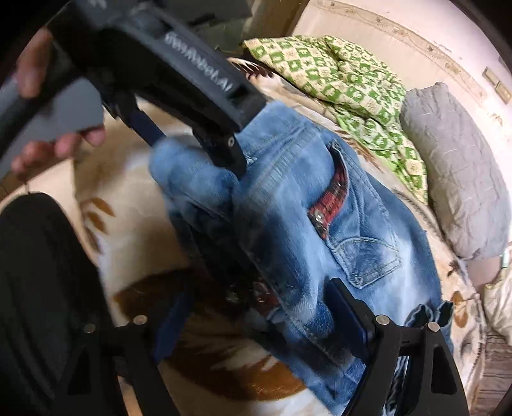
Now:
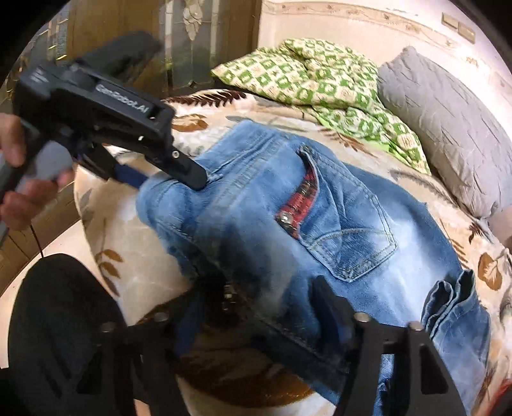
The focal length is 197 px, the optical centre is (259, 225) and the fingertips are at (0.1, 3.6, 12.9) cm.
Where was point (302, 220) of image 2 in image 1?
[331, 222]
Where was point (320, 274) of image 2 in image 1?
[337, 276]
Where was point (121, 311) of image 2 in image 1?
[100, 273]
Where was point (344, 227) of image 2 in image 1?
[362, 235]
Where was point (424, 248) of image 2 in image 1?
[415, 271]
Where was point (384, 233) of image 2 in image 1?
[392, 247]
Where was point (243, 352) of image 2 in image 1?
[241, 343]
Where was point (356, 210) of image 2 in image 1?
[371, 220]
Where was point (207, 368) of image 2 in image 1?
[200, 354]
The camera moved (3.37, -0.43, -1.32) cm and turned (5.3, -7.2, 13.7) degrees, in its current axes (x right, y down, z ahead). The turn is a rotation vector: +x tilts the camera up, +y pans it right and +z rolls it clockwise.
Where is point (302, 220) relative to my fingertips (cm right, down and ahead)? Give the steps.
In image 1: (331, 222)
Lens distortion: small
Corrected for the turn = (331, 222) rotated by (-5.3, 7.2, -13.7) degrees = (359, 219)
Parallax in x = 359 − 302 = 57 px
Pixels from centre = 359 − 259 = 100 px
Depth = (focal length × move right − pixels from centre × move ahead) / parallax = (197 × 3.37 − 100 × (-1.32)) / 57 = (663.89 − (-132)) / 57 = 795.89 / 57 = 14.0 cm
Right of the camera ≈ 3.2 cm
Down from the camera ≈ -0.3 cm
From the fingertips = (right, down, depth) − fingertips = (3.2, -0.3, 14.0) − (0.1, 3.6, 12.9) = (3.1, -3.9, 1.1) cm
Is that point where the fingertips would close? no
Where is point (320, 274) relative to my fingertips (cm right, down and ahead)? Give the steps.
In image 1: (337, 276)
Lens distortion: small
Corrected for the turn = (337, 276) rotated by (-5.3, 7.2, -13.7) degrees = (383, 275)
Parallax in x = 383 − 320 = 63 px
Pixels from centre = 383 − 259 = 124 px
Depth = (focal length × move right − pixels from centre × move ahead) / parallax = (197 × 3.37 − 124 × (-1.32)) / 63 = (663.89 − (-163.68)) / 63 = 827.57 / 63 = 13.1 cm
Right of the camera ≈ 4.3 cm
Down from the camera ≈ 3.4 cm
From the fingertips = (right, down, depth) − fingertips = (4.3, 3.4, 13.1) − (0.1, 3.6, 12.9) = (4.2, -0.2, 0.2) cm
Is that point where the fingertips would close? maybe
